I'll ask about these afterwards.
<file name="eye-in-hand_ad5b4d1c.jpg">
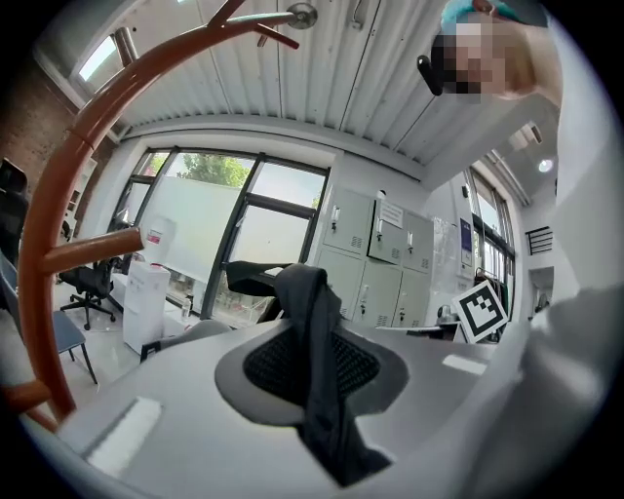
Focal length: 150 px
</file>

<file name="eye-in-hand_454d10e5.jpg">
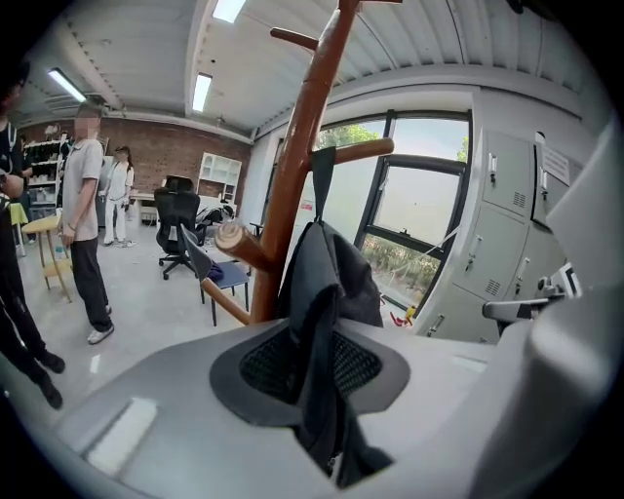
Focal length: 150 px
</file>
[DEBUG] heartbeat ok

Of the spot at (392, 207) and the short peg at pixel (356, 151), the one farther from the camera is the spot at (392, 207).
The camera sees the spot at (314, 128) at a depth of 0.12 metres.
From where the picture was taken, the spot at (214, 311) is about 1.17 metres away.
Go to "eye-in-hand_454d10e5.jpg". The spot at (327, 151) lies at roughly 0.13 metres from the camera.
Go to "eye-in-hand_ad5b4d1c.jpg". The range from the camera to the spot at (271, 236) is 1.64 metres.
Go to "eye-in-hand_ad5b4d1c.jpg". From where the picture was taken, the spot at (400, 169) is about 1.60 metres away.
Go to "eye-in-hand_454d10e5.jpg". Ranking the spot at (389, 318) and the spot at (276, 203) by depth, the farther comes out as the spot at (389, 318).
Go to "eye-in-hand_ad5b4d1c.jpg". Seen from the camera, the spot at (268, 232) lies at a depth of 1.64 metres.
